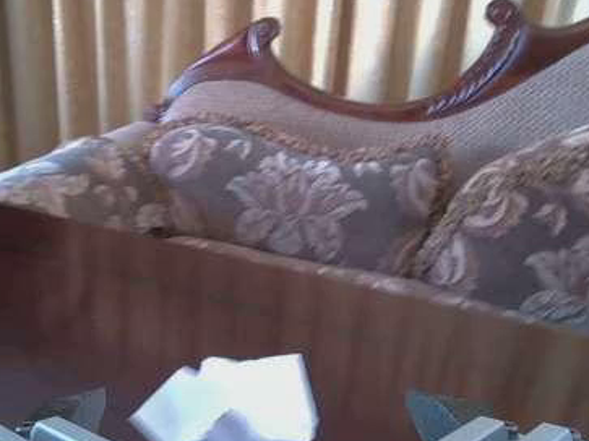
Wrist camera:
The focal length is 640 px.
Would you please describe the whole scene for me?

A sofa with a carved wooden frame and floral cushions stands in front of pleated, light-coloured curtains. In the foreground there is a brown wooden surface with a crumpled white piece that looks like paper or tissue. The gripper's two fingers are partly visible at the bottom of the view.

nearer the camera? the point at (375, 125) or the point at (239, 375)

The point at (239, 375)

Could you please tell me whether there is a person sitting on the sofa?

No, nobody is sitting on the sofa.

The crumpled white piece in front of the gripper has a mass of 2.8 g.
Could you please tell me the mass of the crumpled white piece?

It is 2.8 g.

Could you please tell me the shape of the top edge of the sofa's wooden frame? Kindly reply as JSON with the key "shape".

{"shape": "curved, with scrolled ends"}

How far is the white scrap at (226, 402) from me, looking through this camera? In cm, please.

31 centimetres

